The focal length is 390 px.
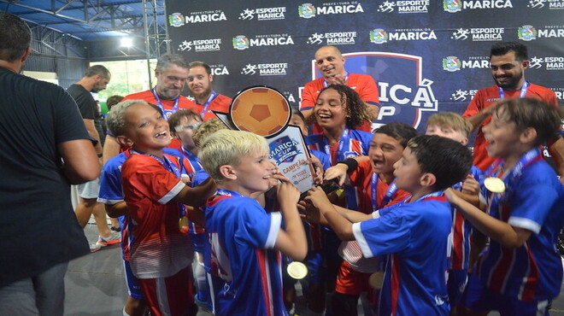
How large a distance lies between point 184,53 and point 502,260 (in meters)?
4.97

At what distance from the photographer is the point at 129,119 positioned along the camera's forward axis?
84.0 inches

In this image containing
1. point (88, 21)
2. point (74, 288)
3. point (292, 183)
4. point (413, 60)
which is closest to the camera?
point (292, 183)

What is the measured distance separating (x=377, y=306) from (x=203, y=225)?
1.08 metres

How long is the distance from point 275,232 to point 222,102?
3045 mm

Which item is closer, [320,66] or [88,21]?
[320,66]

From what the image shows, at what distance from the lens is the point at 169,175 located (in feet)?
6.52

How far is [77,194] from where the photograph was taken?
5812 mm

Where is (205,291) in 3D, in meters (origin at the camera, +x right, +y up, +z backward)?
(-0.60, -1.06, -3.04)

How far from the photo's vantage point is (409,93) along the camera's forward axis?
5227mm

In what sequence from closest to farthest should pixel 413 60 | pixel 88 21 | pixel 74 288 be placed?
pixel 74 288
pixel 413 60
pixel 88 21

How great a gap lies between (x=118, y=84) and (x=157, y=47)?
21765 mm

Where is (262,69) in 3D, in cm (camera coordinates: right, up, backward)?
(-28, 127, -554)

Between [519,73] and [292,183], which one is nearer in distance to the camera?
[292,183]

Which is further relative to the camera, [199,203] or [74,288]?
[74,288]

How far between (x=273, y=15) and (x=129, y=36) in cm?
2074

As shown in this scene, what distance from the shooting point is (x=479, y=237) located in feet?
9.11

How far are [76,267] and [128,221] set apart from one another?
2.28 m

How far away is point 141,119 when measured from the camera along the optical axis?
2131 mm

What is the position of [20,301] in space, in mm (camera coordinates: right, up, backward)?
(-1007, -550, -1480)

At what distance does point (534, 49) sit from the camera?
16.2 ft

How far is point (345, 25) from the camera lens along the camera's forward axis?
5.24m

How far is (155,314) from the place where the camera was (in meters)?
2.06
